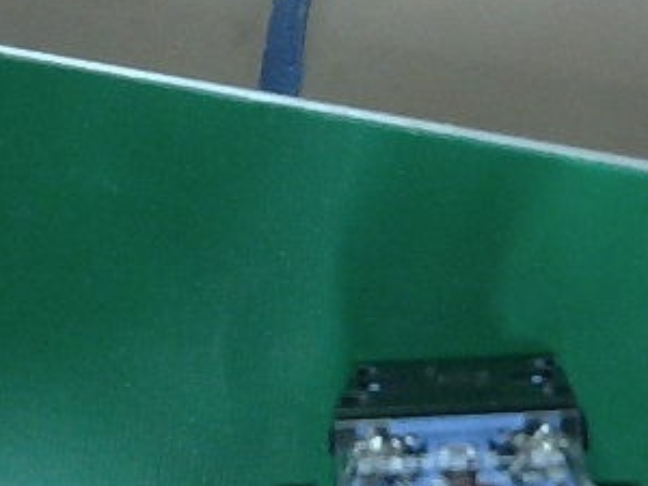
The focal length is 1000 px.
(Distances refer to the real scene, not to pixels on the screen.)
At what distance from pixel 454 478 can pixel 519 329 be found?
3.1 cm

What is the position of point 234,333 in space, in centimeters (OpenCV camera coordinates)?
(-1.4, 1.5, 16.4)

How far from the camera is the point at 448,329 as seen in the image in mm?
160

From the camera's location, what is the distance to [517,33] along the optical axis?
0.219 meters

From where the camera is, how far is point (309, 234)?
0.526 feet

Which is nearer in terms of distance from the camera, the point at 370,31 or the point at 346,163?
the point at 346,163

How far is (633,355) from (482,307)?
2.5cm

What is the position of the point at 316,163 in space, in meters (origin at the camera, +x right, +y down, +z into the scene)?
(-0.001, -0.013, 0.158)

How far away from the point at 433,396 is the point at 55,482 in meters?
0.068

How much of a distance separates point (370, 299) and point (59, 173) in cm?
5.4

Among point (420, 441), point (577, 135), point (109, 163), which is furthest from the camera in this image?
point (577, 135)

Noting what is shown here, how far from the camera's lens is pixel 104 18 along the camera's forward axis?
0.748 feet

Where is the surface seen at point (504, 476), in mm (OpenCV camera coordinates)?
(24, 31, 136)

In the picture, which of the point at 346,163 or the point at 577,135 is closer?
the point at 346,163

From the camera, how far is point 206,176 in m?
0.161

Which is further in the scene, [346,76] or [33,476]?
[346,76]

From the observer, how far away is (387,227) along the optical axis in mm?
159

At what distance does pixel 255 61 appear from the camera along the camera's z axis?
0.741 ft

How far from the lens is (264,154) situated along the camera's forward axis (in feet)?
0.521

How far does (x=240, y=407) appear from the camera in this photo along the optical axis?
166 millimetres

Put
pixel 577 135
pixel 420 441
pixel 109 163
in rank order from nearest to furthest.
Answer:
pixel 420 441, pixel 109 163, pixel 577 135

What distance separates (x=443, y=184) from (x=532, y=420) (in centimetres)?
3.9
